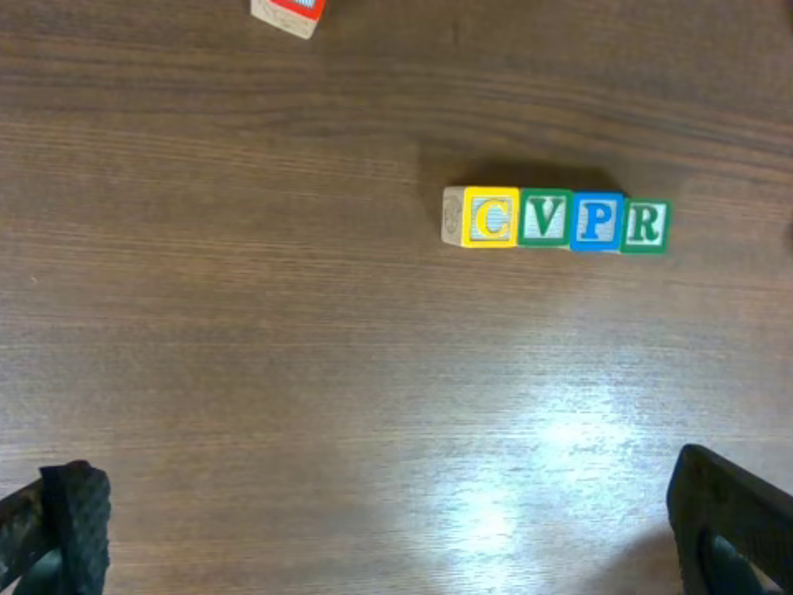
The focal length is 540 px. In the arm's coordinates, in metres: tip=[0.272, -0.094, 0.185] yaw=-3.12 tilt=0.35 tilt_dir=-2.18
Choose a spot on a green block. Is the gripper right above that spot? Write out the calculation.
Green block: pixel (546, 207)
Going straight down, the gripper lands at: (291, 299)
Offset right in the image ≈ 0.127 m
Offset up in the image ≈ 0.049 m
Image right, in the arm's axes = (cos(yaw), sin(yaw)) = (cos(-3.12), sin(-3.12)) = (-1.000, -0.022)
Image up, in the arm's axes = (-sin(yaw), cos(yaw)) = (0.022, -1.000)
Move = offset right × image right + offset up × image up = 0.127 × (-1.000, -0.022) + 0.049 × (0.022, -1.000) = (-0.126, -0.052) m
Target = tip + move = (0.272, -0.094) + (-0.126, -0.052) = (0.146, -0.146) m
Length of the move = √((-0.126)² + (-0.052)²) = 0.136 m
Lined up (within 0.02 m)? 0.136 ≥ 0.02, so no
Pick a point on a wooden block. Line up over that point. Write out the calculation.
Wooden block: pixel (479, 209)
Going straight down, the gripper lands at: (291, 299)
Offset right in the image ≈ 0.091 m
Offset up in the image ≈ 0.048 m
Image right, in the arm's axes = (cos(yaw), sin(yaw)) = (cos(-3.12), sin(-3.12)) = (-1.000, -0.022)
Image up, in the arm's axes = (-sin(yaw), cos(yaw)) = (0.022, -1.000)
Move = offset right × image right + offset up × image up = 0.091 × (-1.000, -0.022) + 0.048 × (0.022, -1.000) = (-0.090, -0.050) m
Target = tip + move = (0.272, -0.094) + (-0.090, -0.050) = (0.182, -0.144) m
Length of the move = √((-0.090)² + (-0.050)²) = 0.103 m
Lined up already (within 0.02 m)? 0.103 ≥ 0.02, so no
